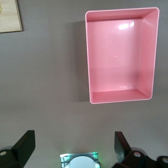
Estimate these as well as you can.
<question>Before I do anything, I need to know how wide the bin at pixel 115,59 is. Give it in cm.</question>
<answer>Approx. 25.6 cm.</answer>
<question>Find the distance between the bin at pixel 115,59 and the camera. Give it in cm.</question>
<answer>Approx. 57.3 cm.</answer>
